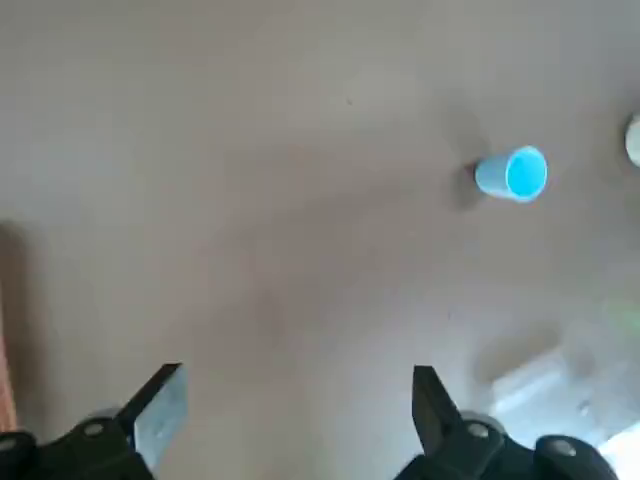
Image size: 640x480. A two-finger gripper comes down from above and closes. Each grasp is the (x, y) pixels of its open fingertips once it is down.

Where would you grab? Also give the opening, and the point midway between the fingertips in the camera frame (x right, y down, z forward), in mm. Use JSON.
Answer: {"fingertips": [[506, 202], [512, 144]], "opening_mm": 90, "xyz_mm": [294, -113, 604]}

